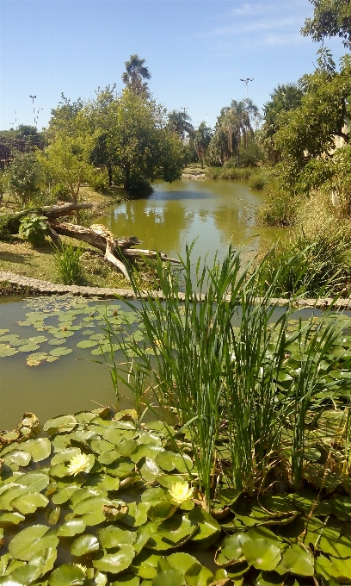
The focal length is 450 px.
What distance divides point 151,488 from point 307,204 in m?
7.66

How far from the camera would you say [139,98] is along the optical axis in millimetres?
21078

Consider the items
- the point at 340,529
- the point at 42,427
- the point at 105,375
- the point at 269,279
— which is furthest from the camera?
the point at 269,279

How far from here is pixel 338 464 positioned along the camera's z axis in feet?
6.40

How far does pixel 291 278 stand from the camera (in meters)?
5.50

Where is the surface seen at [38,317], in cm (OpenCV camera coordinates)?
(-136, 24, 448)

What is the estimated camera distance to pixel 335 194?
8234 mm

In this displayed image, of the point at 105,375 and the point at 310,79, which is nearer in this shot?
the point at 105,375

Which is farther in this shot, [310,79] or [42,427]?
[310,79]

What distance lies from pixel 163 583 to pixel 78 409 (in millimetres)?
1537

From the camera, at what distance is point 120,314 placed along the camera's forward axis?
14.1 ft

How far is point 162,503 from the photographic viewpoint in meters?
1.77

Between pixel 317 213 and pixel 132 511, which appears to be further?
pixel 317 213

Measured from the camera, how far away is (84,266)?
7000 mm

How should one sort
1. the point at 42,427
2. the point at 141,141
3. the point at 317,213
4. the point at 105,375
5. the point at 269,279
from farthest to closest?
the point at 141,141 → the point at 317,213 → the point at 269,279 → the point at 105,375 → the point at 42,427

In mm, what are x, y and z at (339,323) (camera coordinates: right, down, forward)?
(1404, 262, 3859)

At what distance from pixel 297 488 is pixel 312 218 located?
19.3 ft

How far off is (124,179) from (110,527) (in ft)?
63.3

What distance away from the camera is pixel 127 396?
3.01 meters

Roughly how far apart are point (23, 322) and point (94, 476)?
101 inches

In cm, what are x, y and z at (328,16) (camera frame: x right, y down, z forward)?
(624, -1126, 1841)

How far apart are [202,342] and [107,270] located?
5636 mm

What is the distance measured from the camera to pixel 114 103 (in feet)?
66.6
